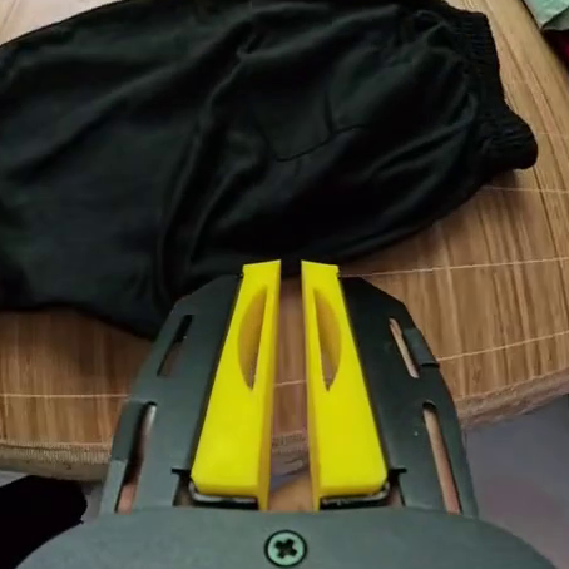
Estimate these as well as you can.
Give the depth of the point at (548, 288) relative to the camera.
about 24.4 cm
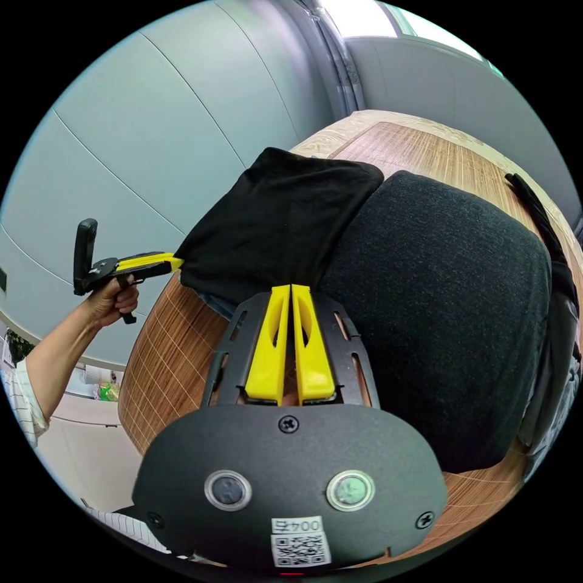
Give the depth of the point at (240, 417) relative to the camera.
about 4.6 cm
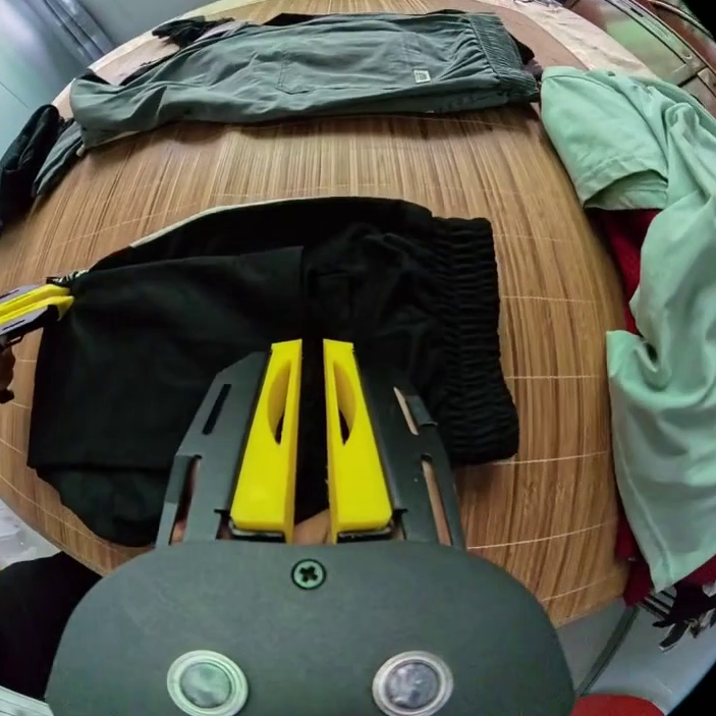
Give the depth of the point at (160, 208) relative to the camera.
about 23.4 cm
